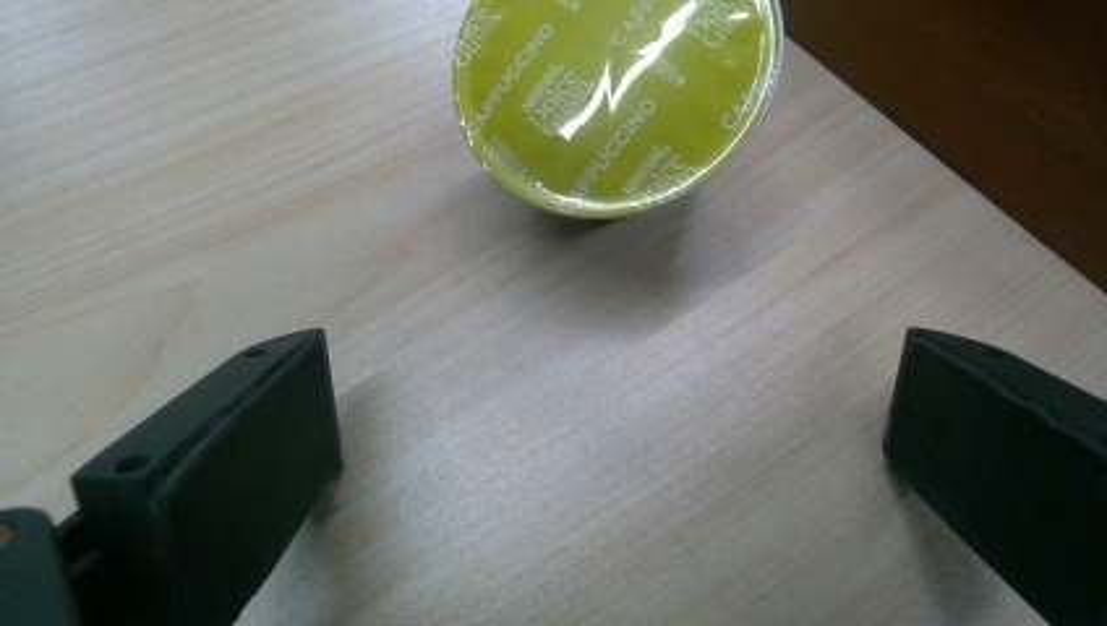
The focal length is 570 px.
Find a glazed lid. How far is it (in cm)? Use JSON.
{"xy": [612, 89], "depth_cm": 9.2}
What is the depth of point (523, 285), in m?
0.115
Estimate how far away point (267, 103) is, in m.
0.136
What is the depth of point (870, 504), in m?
0.097
